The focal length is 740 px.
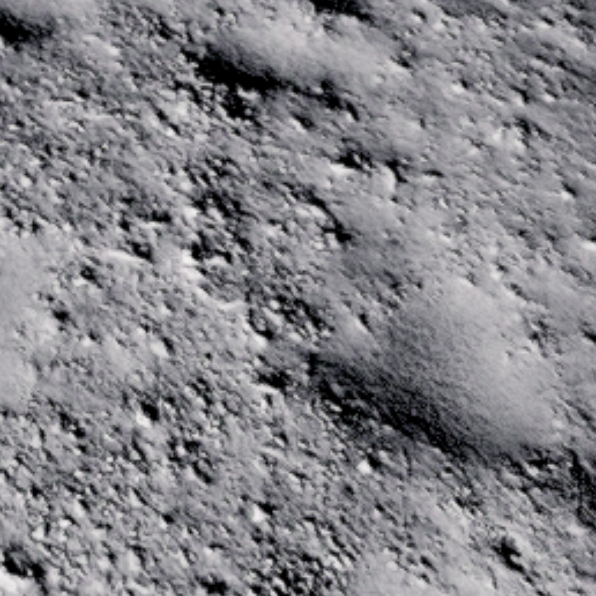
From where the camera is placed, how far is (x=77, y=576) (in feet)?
8.77

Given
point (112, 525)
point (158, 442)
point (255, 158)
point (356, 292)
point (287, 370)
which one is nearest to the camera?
point (112, 525)

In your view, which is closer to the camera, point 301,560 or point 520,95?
point 301,560

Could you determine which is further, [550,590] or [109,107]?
[109,107]

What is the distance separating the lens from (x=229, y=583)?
2.80 m

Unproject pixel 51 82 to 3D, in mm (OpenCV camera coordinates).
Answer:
(-1428, -1224, 4130)

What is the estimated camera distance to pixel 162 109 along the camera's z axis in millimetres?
4188

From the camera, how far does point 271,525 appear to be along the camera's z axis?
2.97 m

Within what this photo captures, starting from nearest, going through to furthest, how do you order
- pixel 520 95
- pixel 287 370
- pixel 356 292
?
pixel 287 370 < pixel 356 292 < pixel 520 95

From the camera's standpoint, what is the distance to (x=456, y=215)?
4.15 meters

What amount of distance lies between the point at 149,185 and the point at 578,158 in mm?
2430

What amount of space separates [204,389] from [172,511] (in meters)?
0.58

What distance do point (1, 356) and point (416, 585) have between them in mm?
1984

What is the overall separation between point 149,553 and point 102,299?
48.2 inches

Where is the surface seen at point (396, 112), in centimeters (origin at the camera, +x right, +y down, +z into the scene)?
(50, -104, 453)

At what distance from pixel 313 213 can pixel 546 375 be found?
135 centimetres

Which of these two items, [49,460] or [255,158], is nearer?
[49,460]

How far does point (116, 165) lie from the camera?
389 cm

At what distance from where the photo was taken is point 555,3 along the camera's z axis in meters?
5.50

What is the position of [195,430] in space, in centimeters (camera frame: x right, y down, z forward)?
(-46, 58, 313)

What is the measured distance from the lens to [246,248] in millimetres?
3752

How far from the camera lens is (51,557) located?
8.81 ft

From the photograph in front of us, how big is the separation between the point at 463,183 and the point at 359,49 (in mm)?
1148
